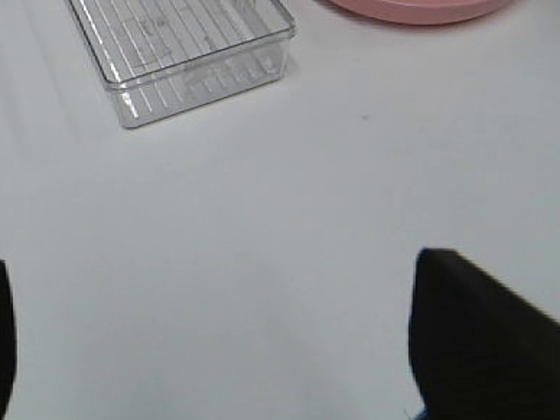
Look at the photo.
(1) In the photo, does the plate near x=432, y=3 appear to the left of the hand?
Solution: No.
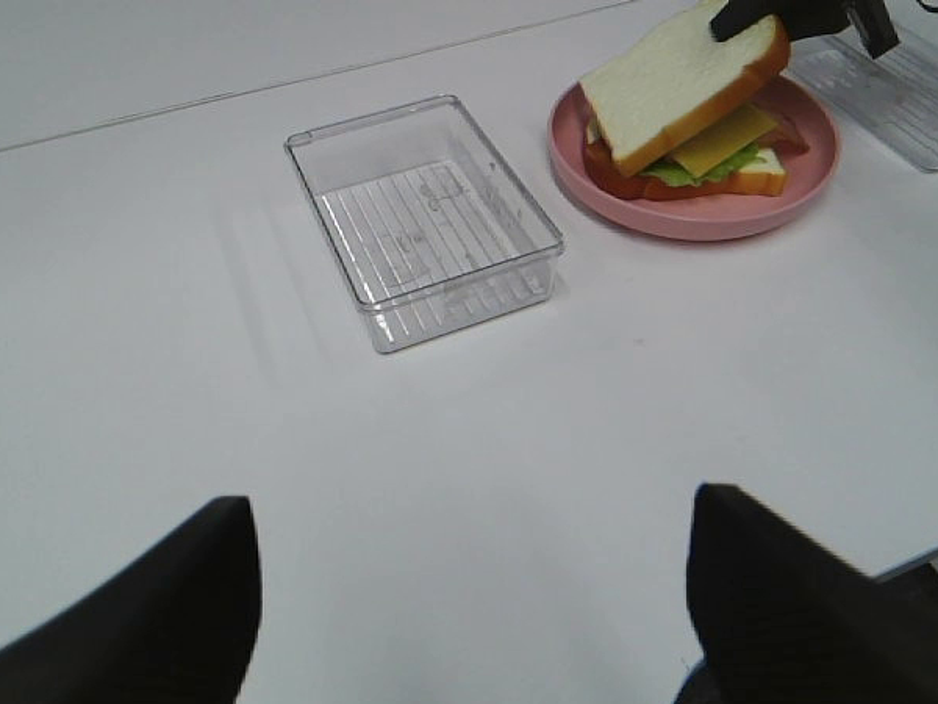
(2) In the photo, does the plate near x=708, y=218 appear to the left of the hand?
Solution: No.
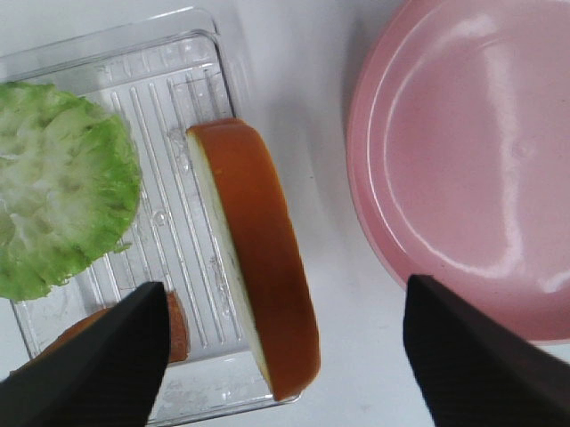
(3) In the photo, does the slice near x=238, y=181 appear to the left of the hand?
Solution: Yes.
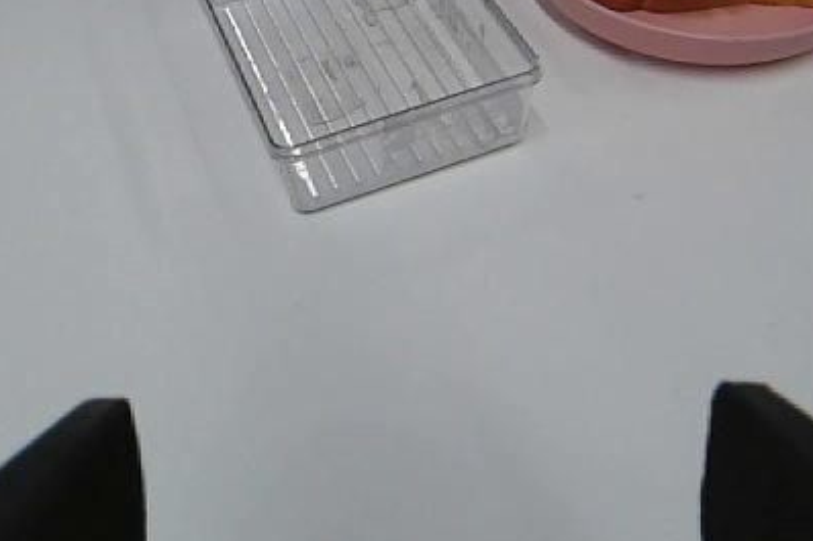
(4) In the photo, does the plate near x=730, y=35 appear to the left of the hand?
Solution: No.
